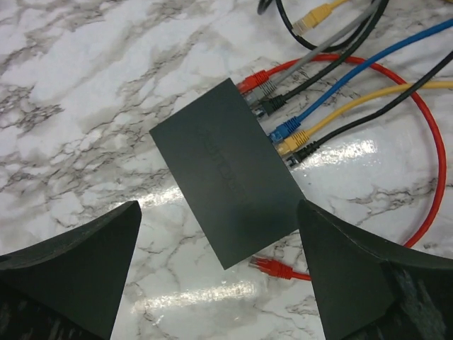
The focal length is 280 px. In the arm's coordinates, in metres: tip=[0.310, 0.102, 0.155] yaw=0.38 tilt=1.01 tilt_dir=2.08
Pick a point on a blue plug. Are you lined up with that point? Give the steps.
Blue plug: pixel (287, 129)
Where the gripper would land if lowered straight down: (248, 207)
Error right in the image ≈ 0.038 m
Error up in the image ≈ 0.073 m
Image right, in the arm's axes = (cos(yaw), sin(yaw)) = (cos(0.38), sin(0.38)) = (0.929, 0.371)
Image up, in the arm's axes = (-sin(yaw), cos(yaw)) = (-0.371, 0.929)
Move = error right × image right + error up × image up = 0.038 × (0.929, 0.371) + 0.073 × (-0.371, 0.929) = (0.008, 0.082) m
New position = tip + move = (0.310, 0.102) + (0.008, 0.082) = (0.318, 0.184) m
Length of the move = √(0.008² + 0.082²) = 0.082 m
Lined up (within 0.02 m)? 0.082 ≥ 0.02, so no
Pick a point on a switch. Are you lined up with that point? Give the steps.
Switch: pixel (226, 180)
Where the gripper would land if lowered straight down: (248, 207)
Error right in the image ≈ -0.020 m
Error up in the image ≈ 0.026 m
Image right, in the arm's axes = (cos(yaw), sin(yaw)) = (cos(0.38), sin(0.38)) = (0.929, 0.371)
Image up, in the arm's axes = (-sin(yaw), cos(yaw)) = (-0.371, 0.929)
Move = error right × image right + error up × image up = -0.020 × (0.929, 0.371) + 0.026 × (-0.371, 0.929) = (-0.028, 0.017) m
New position = tip + move = (0.310, 0.102) + (-0.028, 0.017) = (0.282, 0.119) m
Length of the move = √((-0.028)² + 0.017²) = 0.033 m
Lined up (within 0.02 m)? 0.033 ≥ 0.02, so no
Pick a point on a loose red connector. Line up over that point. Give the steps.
Loose red connector: pixel (270, 267)
Where the gripper would land if lowered straight down: (248, 207)
Error right in the image ≈ 0.018 m
Error up in the image ≈ -0.057 m
Image right, in the arm's axes = (cos(yaw), sin(yaw)) = (cos(0.38), sin(0.38)) = (0.929, 0.371)
Image up, in the arm's axes = (-sin(yaw), cos(yaw)) = (-0.371, 0.929)
Move = error right × image right + error up × image up = 0.018 × (0.929, 0.371) + (-0.057) × (-0.371, 0.929) = (0.038, -0.046) m
New position = tip + move = (0.310, 0.102) + (0.038, -0.046) = (0.348, 0.056) m
Length of the move = √(0.038² + (-0.046)²) = 0.060 m
Lined up before the move (within 0.02 m)? 0.060 ≥ 0.02, so no
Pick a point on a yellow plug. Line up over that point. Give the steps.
Yellow plug: pixel (297, 141)
Where the gripper would land if lowered straight down: (248, 207)
Error right in the image ≈ 0.048 m
Error up in the image ≈ 0.063 m
Image right, in the arm's axes = (cos(yaw), sin(yaw)) = (cos(0.38), sin(0.38)) = (0.929, 0.371)
Image up, in the arm's axes = (-sin(yaw), cos(yaw)) = (-0.371, 0.929)
Move = error right × image right + error up × image up = 0.048 × (0.929, 0.371) + 0.063 × (-0.371, 0.929) = (0.021, 0.076) m
New position = tip + move = (0.310, 0.102) + (0.021, 0.076) = (0.331, 0.178) m
Length of the move = √(0.021² + 0.076²) = 0.079 m
Lined up before the move (within 0.02 m)? 0.079 ≥ 0.02, so no
